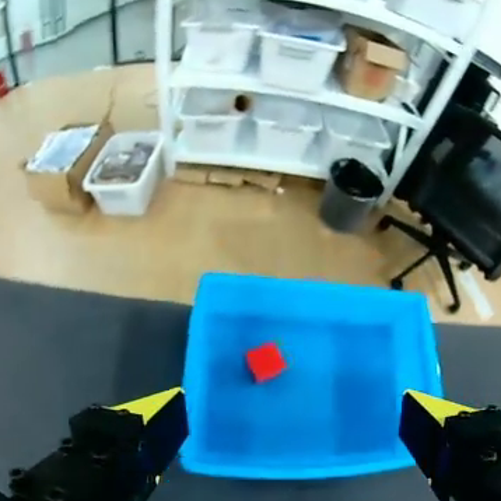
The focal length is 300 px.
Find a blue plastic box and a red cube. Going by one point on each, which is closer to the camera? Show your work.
Blue plastic box: at (357, 344), depth ≈ 32.4 cm
Red cube: at (267, 363), depth ≈ 26.5 cm
Depths: 26.5 < 32.4
Closer: red cube
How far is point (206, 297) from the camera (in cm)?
25.0
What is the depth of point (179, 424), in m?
0.096
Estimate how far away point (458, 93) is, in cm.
110.0
